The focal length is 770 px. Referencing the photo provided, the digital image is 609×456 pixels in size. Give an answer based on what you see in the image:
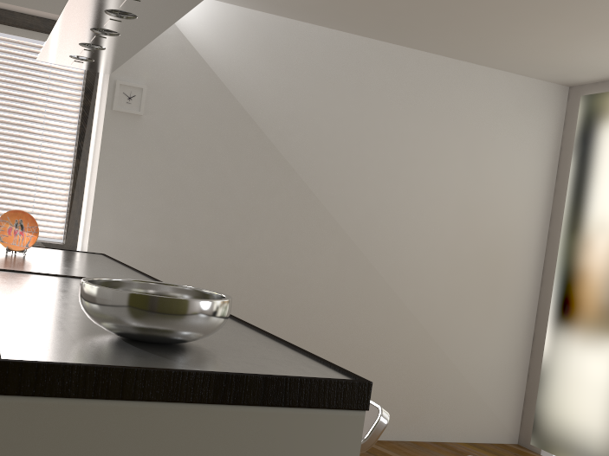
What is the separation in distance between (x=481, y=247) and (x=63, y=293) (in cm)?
411

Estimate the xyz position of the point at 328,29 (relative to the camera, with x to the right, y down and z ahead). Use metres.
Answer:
(0.16, -1.31, 5.13)

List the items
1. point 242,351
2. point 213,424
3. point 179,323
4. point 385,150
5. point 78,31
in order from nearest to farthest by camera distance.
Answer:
point 213,424 → point 179,323 → point 242,351 → point 78,31 → point 385,150

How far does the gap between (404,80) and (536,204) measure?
57.2 inches

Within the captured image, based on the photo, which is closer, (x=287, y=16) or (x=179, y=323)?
(x=179, y=323)

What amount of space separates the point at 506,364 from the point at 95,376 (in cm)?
508

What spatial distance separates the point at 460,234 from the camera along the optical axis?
18.5 ft

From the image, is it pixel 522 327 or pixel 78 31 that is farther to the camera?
pixel 522 327

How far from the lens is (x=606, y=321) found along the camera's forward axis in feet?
17.4

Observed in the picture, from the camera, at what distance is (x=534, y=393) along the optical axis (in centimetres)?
587

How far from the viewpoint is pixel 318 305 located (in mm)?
5196

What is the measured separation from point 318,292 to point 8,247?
2.42m

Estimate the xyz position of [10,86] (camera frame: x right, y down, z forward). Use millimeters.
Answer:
(-1790, -862, 4618)

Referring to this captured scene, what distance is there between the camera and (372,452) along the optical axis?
5118mm

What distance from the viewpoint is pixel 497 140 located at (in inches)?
225

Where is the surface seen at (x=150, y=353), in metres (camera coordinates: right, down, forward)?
(-0.28, 0.23, 1.39)

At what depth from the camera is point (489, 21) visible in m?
4.57

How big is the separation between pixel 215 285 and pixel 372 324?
3.92 feet

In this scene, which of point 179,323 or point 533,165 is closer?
point 179,323

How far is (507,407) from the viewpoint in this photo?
5889 mm

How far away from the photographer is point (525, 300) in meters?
5.91

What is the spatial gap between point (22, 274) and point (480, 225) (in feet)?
12.9

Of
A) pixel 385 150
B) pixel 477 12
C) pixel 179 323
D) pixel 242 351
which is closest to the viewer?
pixel 179 323
